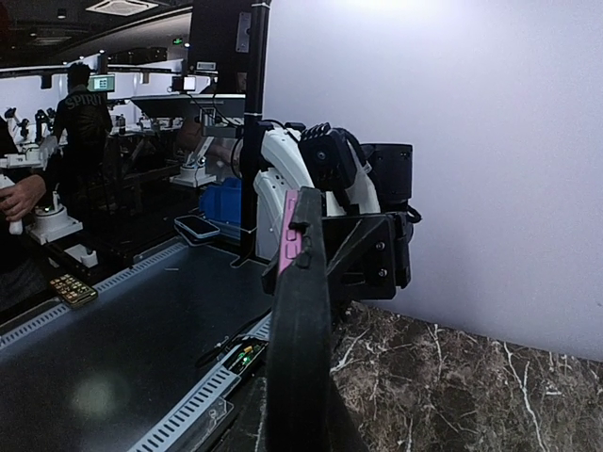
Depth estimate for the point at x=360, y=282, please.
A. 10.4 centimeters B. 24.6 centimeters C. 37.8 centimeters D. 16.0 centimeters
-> B
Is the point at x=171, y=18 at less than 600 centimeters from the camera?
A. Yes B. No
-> A
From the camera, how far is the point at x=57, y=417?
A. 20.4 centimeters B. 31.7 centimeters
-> B
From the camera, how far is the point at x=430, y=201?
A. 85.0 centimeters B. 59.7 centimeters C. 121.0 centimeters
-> B
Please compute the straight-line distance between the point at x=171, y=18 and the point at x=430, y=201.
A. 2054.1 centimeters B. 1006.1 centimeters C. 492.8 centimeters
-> C
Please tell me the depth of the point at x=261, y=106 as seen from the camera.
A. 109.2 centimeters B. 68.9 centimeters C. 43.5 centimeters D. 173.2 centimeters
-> B
